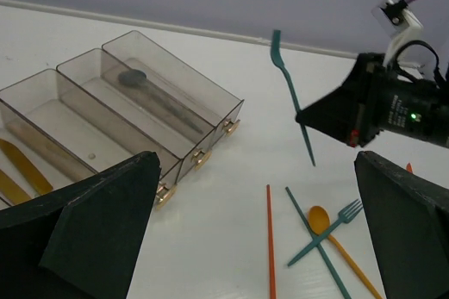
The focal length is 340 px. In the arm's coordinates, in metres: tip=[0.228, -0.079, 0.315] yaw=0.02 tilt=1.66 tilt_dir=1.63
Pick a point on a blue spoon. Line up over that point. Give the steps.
Blue spoon: at (134, 77)
Going straight down, the gripper lands: below the picture
Offset right in the picture ~ -0.121 m
Offset up in the picture ~ 0.316 m
Picture right, in the arm's axes = (cos(yaw), sin(yaw)) = (cos(0.02), sin(0.02)) = (1.000, 0.020)
Picture up, in the arm's axes = (-sin(yaw), cos(yaw)) = (-0.020, 1.000)
Move = offset right * picture right + offset up * picture up = -0.121 * (1.000, 0.020) + 0.316 * (-0.020, 1.000) = (-0.127, 0.314) m
Goal = tip + move = (0.228, -0.079) + (-0.127, 0.314) = (0.101, 0.235) m
Length of the move = sqrt((-0.127)**2 + 0.314**2) = 0.339 m
Lined up before moving (within 0.02 m)? 0.339 >= 0.02, so no
